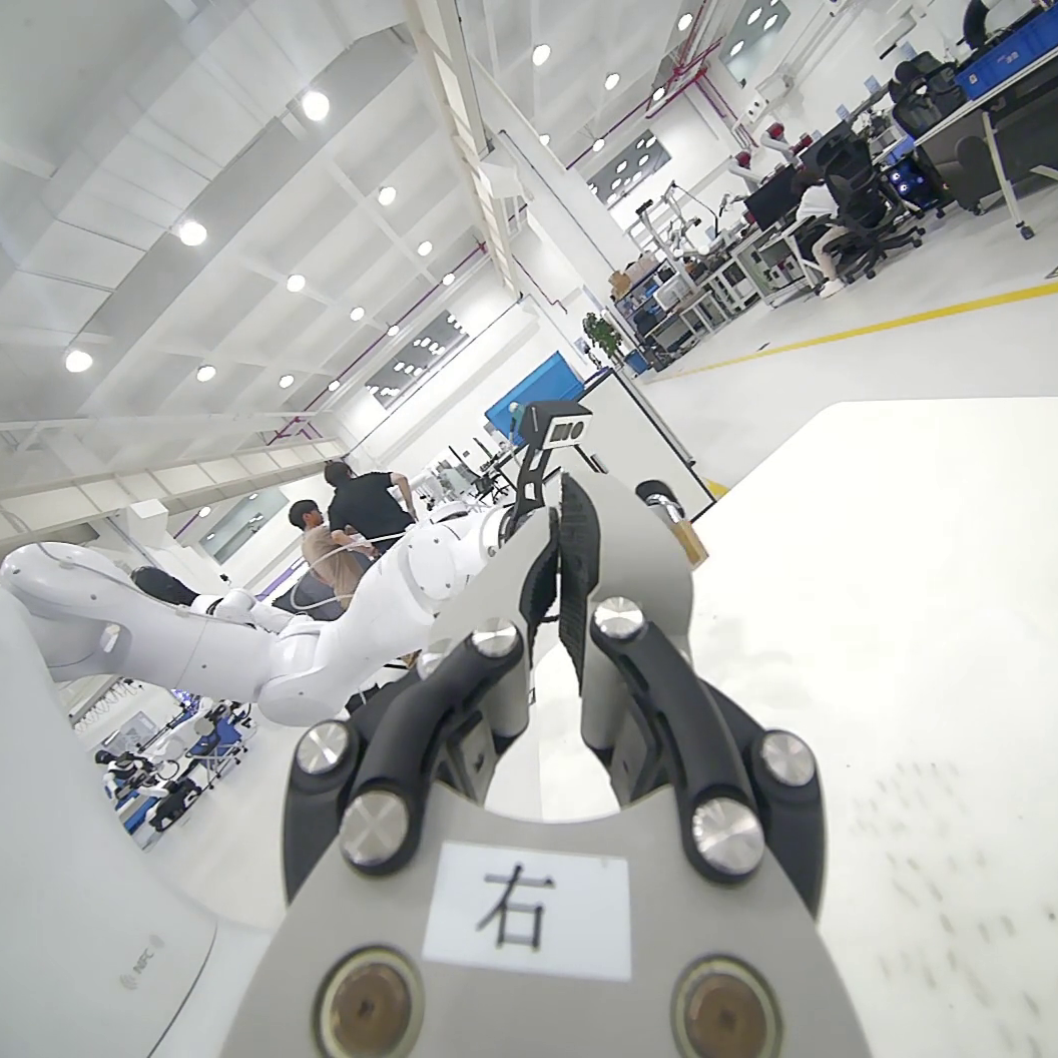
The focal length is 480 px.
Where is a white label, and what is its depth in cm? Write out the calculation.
Location: (506, 909)
Opposite edges: (432, 901), (630, 921)
Size in the image = √((630 - 432)² + (921 - 901)²) = 199 px
Physical size ≈ 2.2 cm
Distance = focal length · physical size / size in the image = 480 · 2.2 / 199 = 5.3 cm
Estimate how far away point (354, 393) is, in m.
6.14
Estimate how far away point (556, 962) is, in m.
0.05
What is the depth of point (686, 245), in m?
5.86
